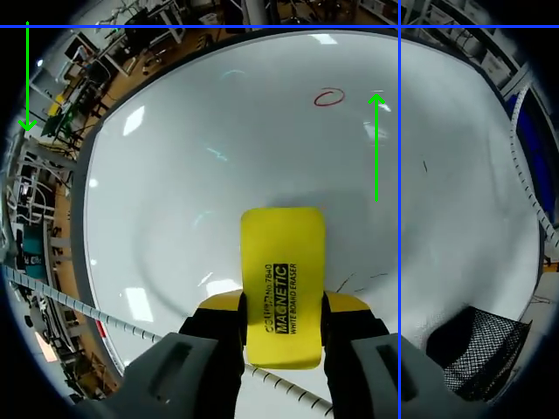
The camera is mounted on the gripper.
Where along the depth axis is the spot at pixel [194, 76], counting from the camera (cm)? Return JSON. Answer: {"result_cm": 16.7}
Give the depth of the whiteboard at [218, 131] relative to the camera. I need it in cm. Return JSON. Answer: {"result_cm": 14.8}
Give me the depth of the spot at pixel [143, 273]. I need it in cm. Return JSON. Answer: {"result_cm": 13.7}
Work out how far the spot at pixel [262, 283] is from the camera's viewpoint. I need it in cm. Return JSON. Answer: {"result_cm": 9.0}
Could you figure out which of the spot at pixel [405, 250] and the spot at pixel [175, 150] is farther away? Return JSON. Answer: {"result": "spot at pixel [175, 150]"}
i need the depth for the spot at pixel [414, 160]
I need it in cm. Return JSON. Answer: {"result_cm": 12.7}
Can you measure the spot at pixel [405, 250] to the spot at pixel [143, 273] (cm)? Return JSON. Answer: {"result_cm": 23.9}
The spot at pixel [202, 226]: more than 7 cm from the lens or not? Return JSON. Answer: {"result": true}
